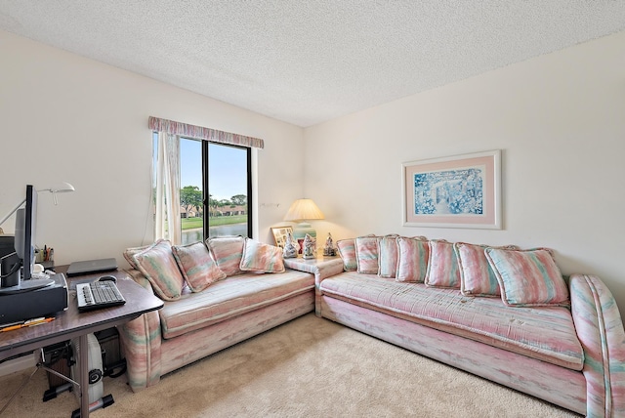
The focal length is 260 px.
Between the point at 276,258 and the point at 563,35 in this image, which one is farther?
the point at 276,258

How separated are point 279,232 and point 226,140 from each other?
4.67ft

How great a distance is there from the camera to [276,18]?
5.75 ft

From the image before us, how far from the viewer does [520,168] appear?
93.1 inches

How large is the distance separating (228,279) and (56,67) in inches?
89.5

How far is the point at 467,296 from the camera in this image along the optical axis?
2.20m

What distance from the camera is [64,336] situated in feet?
3.63

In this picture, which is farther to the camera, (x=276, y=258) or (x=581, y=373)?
(x=276, y=258)

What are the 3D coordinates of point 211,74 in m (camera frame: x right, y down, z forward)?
(-0.96, -1.27, 2.50)

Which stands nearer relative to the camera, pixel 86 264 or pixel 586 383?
pixel 586 383

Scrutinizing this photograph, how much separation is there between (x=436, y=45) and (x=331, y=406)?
8.71 feet

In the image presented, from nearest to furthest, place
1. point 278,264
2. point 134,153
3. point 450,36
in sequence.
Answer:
1. point 450,36
2. point 134,153
3. point 278,264

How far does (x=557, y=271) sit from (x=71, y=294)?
3.28 m

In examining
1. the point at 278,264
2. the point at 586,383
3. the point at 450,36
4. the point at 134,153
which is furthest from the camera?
the point at 278,264

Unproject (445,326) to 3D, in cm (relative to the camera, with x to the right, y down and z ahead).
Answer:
(100, 88, 198)

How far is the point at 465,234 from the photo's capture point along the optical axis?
2664 millimetres

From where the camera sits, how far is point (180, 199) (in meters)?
2.85

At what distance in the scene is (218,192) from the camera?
3.29m

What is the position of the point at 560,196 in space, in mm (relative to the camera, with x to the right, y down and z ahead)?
(2052, -101, 2193)

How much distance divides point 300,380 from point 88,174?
240cm

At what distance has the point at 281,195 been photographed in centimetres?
387

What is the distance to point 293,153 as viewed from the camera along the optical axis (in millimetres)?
4051

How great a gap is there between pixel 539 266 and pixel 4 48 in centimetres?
432
